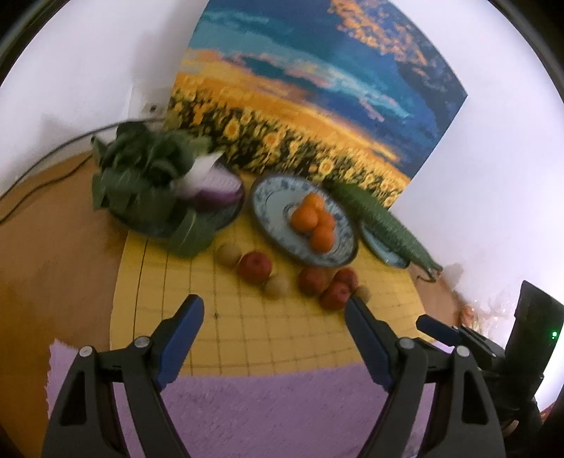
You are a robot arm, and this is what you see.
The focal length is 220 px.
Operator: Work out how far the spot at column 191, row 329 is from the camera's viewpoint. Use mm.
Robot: 90 millimetres
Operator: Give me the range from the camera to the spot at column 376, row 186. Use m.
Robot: 0.410 metres
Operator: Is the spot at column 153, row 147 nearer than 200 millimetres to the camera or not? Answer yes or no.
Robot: yes
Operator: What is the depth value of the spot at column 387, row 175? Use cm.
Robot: 39.1 centimetres
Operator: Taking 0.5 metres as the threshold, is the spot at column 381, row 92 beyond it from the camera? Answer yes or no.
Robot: no
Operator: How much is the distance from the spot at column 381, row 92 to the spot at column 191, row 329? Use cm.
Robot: 39.4 centimetres
